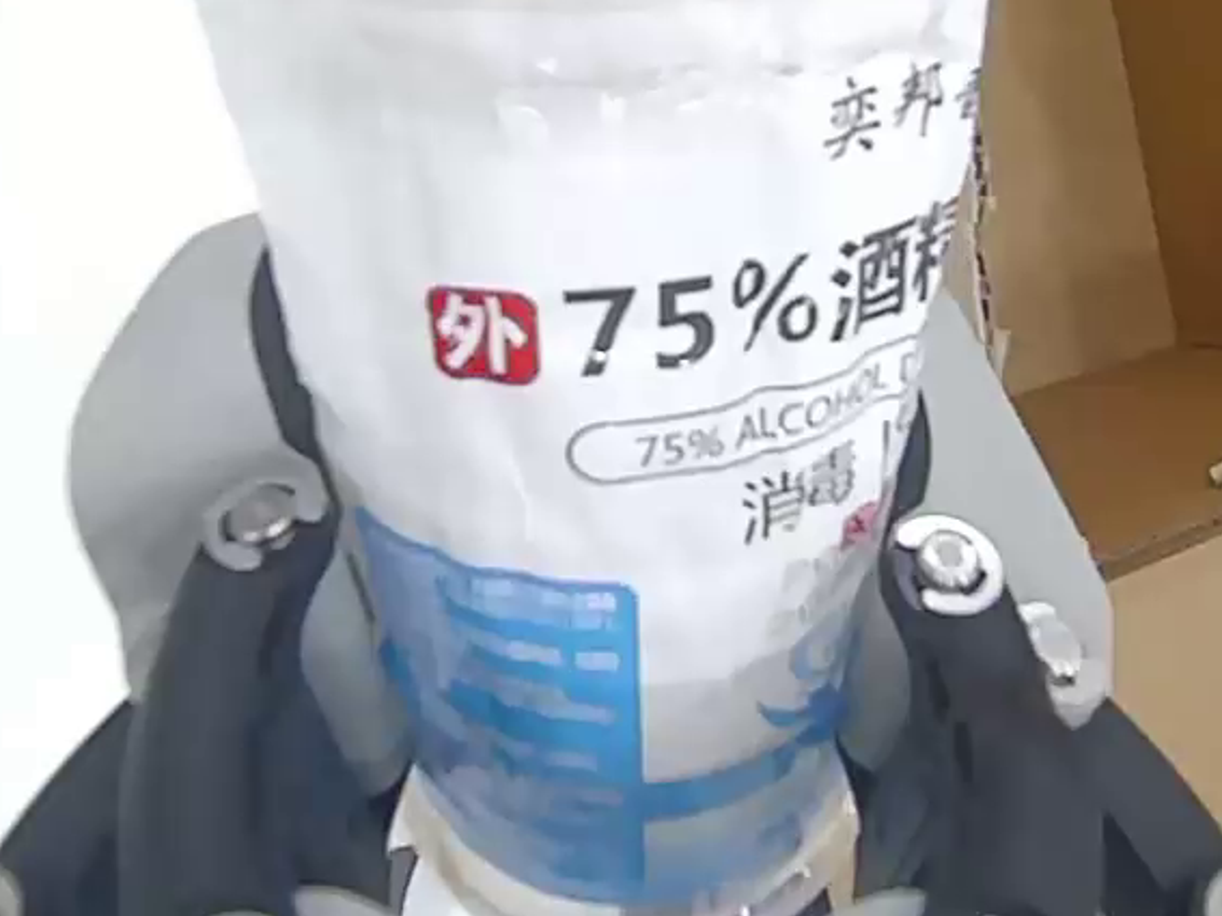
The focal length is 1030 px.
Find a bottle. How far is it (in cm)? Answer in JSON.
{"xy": [574, 67], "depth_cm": 6.2}
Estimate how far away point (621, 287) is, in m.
0.07
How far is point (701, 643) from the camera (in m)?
0.09
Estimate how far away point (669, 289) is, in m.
0.07
